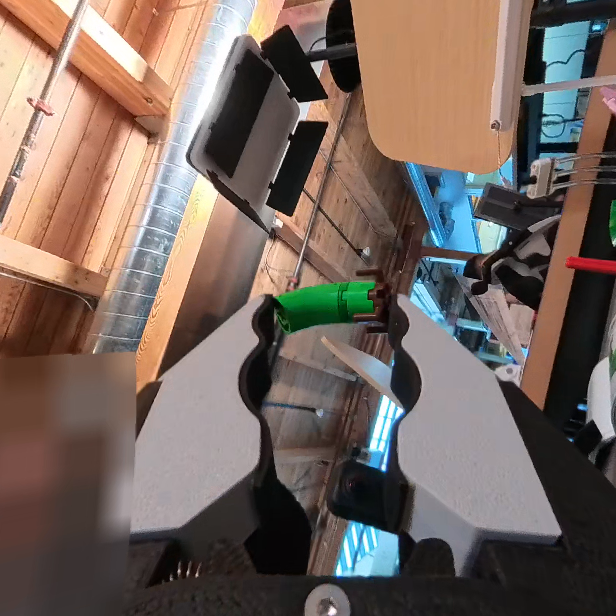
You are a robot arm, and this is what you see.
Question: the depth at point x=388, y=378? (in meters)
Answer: Approximately 0.71 m.

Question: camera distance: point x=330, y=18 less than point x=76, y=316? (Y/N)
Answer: Y.

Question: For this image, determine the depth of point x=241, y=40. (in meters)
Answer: Approximately 0.78 m.

